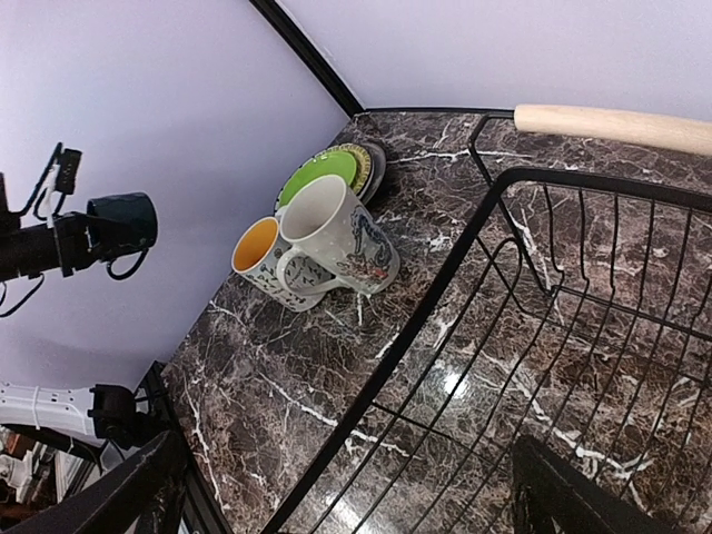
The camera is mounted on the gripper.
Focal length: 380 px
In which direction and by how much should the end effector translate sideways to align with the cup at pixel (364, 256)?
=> Looks like 1.9cm right.
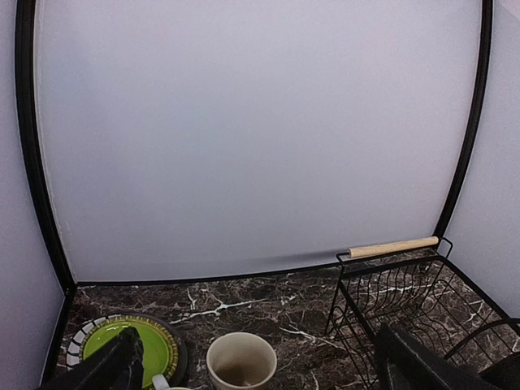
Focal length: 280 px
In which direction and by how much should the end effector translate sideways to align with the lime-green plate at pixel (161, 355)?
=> Looks like 15.9cm left.
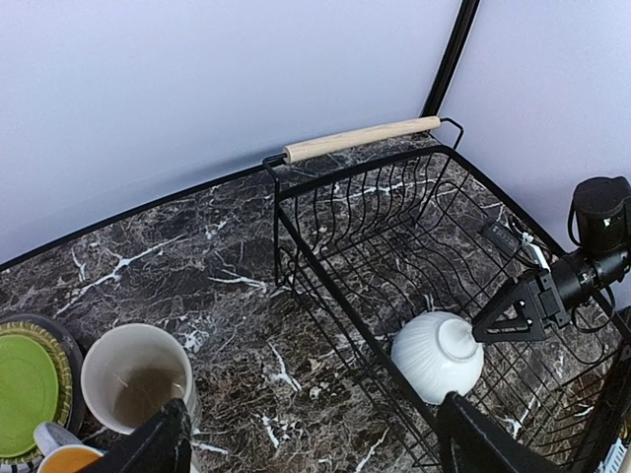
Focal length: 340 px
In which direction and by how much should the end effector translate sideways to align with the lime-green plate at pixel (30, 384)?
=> Looks like 31.2cm left.
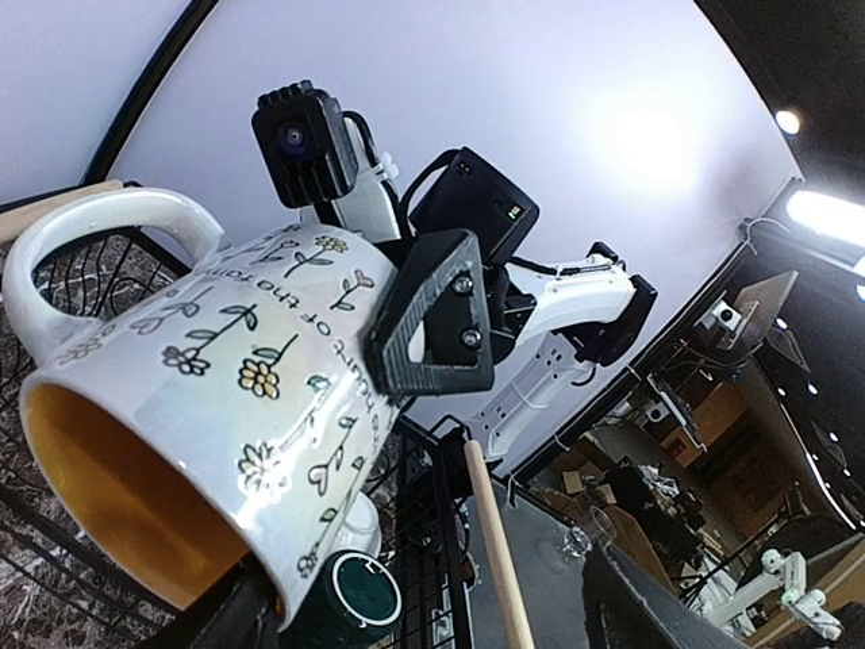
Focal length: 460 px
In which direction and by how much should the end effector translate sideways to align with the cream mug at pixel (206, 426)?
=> Looks like 4.2cm left.
